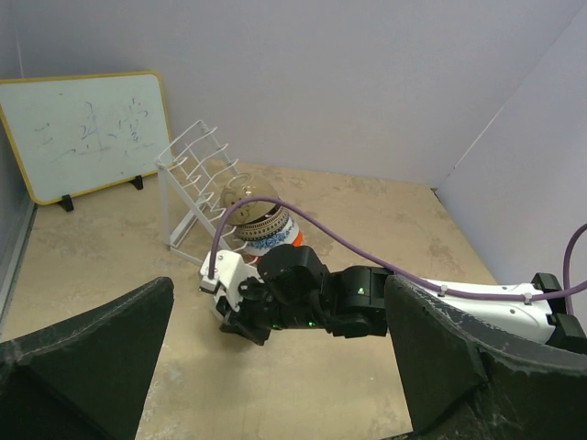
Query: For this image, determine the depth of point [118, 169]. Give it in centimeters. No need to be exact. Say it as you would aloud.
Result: seventy-four centimetres
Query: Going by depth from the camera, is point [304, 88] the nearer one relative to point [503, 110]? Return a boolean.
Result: true
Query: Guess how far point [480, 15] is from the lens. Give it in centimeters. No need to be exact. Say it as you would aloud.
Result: eighty-four centimetres
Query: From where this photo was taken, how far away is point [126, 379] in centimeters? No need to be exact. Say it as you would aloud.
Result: eleven centimetres
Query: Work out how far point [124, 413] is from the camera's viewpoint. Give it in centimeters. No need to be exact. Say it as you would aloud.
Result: eleven centimetres
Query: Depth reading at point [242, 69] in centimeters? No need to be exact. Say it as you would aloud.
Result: eighty centimetres
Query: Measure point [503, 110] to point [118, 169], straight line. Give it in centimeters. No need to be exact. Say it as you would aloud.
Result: one hundred seven centimetres
